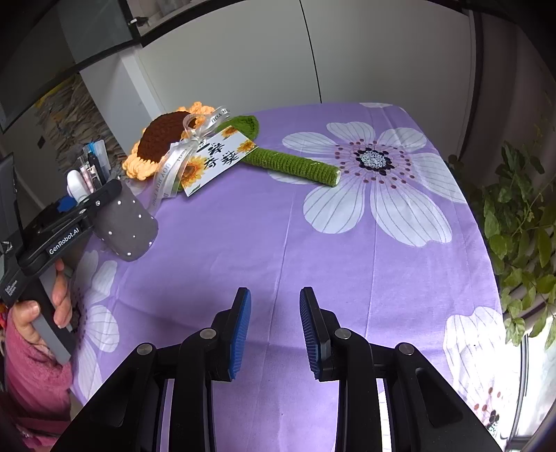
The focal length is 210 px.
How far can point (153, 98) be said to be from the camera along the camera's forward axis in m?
0.541

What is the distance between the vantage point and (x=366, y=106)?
33.8cm

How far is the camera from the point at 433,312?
127 millimetres

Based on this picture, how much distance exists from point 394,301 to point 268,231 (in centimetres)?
13.2

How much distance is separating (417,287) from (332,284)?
73 millimetres

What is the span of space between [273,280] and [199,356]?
117 millimetres

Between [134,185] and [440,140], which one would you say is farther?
[440,140]

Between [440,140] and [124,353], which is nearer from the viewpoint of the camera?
[124,353]

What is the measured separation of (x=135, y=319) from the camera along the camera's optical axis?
7.16 inches

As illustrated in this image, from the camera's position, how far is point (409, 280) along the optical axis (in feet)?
0.488

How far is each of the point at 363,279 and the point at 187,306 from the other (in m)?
0.157

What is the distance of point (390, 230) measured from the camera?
180 millimetres

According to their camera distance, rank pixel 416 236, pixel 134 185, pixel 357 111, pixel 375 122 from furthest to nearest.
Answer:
pixel 134 185, pixel 357 111, pixel 375 122, pixel 416 236

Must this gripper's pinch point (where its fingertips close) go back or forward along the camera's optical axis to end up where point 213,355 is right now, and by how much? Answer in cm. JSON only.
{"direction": "back", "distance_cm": 5.8}

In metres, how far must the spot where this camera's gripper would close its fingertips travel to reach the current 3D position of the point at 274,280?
0.049

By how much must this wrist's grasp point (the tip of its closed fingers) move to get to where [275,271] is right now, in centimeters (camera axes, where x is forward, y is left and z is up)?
(5.4, 0.1, 0.8)

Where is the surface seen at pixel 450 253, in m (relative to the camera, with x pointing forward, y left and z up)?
(0.149, -0.161, -0.014)

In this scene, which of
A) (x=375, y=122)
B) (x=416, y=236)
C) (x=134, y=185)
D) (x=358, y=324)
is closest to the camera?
(x=358, y=324)

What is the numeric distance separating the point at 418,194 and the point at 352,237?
0.100 m

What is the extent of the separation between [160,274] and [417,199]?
29.3cm

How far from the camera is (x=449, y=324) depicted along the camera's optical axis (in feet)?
0.381

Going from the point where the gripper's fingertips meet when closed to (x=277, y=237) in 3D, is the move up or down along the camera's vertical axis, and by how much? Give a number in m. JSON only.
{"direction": "up", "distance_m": 0.037}

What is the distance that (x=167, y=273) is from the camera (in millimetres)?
208

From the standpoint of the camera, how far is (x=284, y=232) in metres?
0.205

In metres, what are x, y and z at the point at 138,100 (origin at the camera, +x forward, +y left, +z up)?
(0.495, 0.458, 0.459)

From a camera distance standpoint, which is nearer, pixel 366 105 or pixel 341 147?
pixel 341 147

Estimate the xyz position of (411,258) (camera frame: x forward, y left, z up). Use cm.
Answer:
(15.8, -11.7, -1.8)
